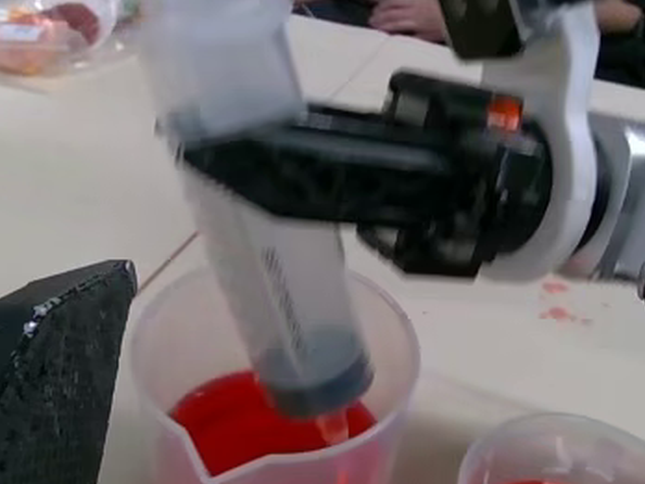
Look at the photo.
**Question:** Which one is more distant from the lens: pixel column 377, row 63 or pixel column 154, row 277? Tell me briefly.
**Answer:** Pixel column 377, row 63, I'd say.

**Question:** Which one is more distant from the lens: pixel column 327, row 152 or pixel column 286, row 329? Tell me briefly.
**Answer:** Pixel column 286, row 329, I'd say.

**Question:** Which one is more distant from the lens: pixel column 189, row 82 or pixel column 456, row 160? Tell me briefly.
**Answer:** Pixel column 456, row 160, I'd say.

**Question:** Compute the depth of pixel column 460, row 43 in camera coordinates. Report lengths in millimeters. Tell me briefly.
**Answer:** The depth is 223 mm.

